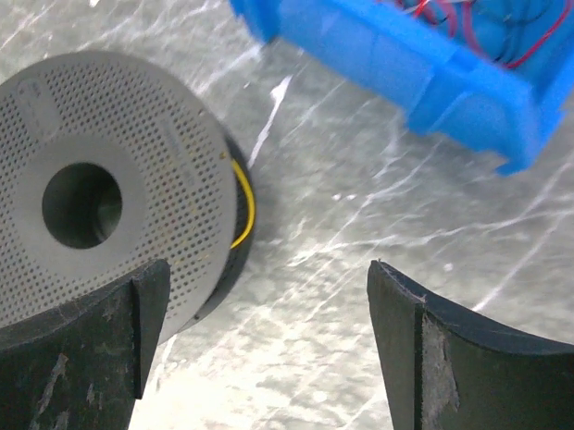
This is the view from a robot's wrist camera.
If this image were rotated 180 degrees, which side of the gripper would the grey perforated spool be on, left or right?
right
From the point of view of a person staring straight into this camera, is the grey perforated spool toward their left or right?
right
